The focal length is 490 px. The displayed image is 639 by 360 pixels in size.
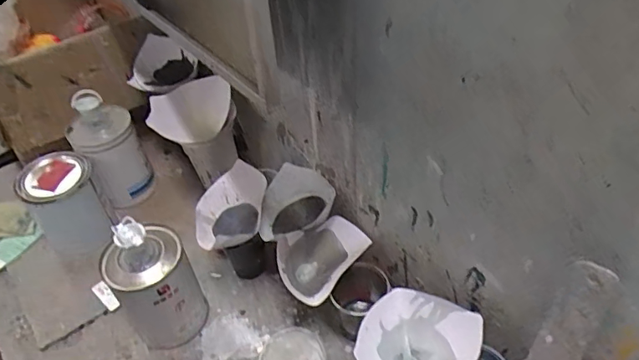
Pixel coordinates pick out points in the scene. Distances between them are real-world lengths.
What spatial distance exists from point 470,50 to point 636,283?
0.672ft

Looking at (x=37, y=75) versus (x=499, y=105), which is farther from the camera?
(x=37, y=75)

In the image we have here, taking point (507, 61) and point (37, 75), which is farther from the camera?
point (37, 75)

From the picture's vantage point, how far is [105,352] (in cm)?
66.0

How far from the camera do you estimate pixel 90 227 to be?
784mm

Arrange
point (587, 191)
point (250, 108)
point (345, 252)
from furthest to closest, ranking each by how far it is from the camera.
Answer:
point (250, 108) → point (345, 252) → point (587, 191)

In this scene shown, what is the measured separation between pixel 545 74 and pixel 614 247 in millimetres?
133

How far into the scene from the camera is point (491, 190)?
429 millimetres

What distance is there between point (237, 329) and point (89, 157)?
35.1 cm

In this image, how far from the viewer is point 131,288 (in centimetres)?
56.2

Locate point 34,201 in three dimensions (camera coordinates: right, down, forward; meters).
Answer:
(-0.407, 0.030, 0.703)

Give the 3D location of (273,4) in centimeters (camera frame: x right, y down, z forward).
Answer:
(-4.8, -18.2, 51.2)

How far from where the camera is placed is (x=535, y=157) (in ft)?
1.229

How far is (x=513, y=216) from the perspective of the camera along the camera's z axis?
42.2 cm

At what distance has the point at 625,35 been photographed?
279mm

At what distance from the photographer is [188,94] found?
2.461 feet

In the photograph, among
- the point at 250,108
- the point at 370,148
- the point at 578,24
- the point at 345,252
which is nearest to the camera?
the point at 578,24

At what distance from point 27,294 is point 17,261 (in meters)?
0.062

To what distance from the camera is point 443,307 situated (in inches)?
21.03

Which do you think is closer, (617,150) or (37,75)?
(617,150)

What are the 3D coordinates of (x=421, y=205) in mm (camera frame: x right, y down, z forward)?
(107, 27, 518)

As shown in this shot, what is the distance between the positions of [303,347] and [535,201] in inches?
14.70

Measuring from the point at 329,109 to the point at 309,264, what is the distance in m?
0.216
